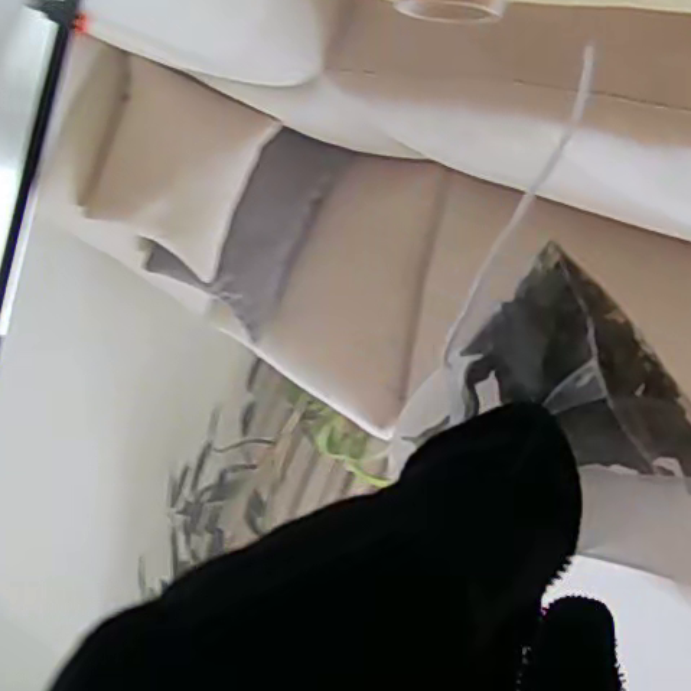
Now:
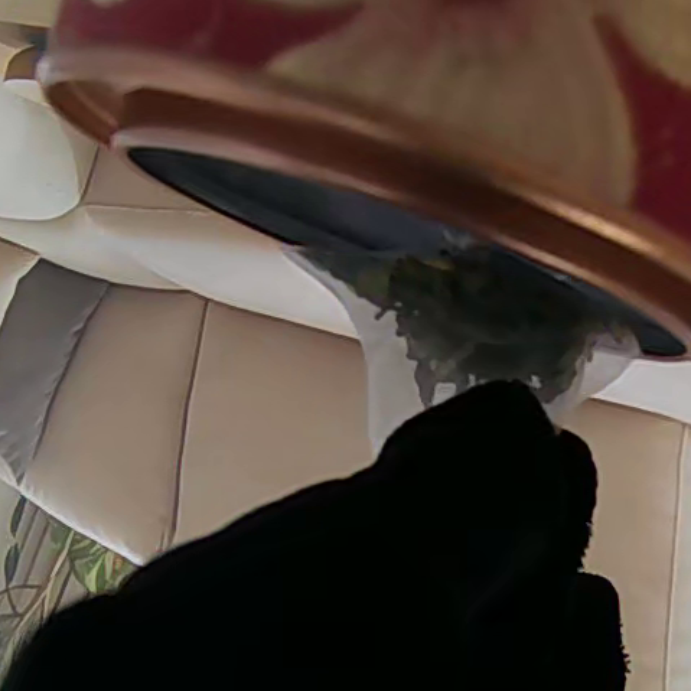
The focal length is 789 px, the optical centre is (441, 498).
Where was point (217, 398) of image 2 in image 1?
[449, 274]
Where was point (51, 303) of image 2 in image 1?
[291, 171]
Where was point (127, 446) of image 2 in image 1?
[357, 317]
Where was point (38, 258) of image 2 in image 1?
[280, 126]
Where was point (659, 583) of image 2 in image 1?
out of view
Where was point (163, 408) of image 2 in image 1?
[395, 281]
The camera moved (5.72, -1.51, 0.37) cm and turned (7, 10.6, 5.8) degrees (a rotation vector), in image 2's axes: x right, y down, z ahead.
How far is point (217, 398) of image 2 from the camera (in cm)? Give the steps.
Match in image 1: (449, 274)
Lens distortion: small
Corrected for the turn = (449, 274) rotated by (-7, -10.6, -5.8) degrees = (286, 380)
Parallax in x = 286 - 217 = 69 px
Pixels from centre = 286 - 441 = -155 px
Depth = (focal length * move right - pixels from centre * move ahead) / parallax = (789 * 5.72 - (-155) * 0.37) / 69 = (4513.08 - (-57.35)) / 69 = 4570.43 / 69 = 66.2 cm
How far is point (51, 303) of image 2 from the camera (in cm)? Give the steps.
Match in image 1: (291, 171)
Lens distortion: small
Corrected for the turn = (291, 171) rotated by (-7, -10.6, -5.8) degrees = (114, 288)
Parallax in x = 114 - 51 = 63 px
Pixels from centre = 114 - 441 = -327 px
Depth = (focal length * move right - pixels from centre * move ahead) / parallax = (789 * 5.72 - (-327) * 0.37) / 63 = (4513.08 - (-120.99)) / 63 = 4634.07 / 63 = 73.6 cm
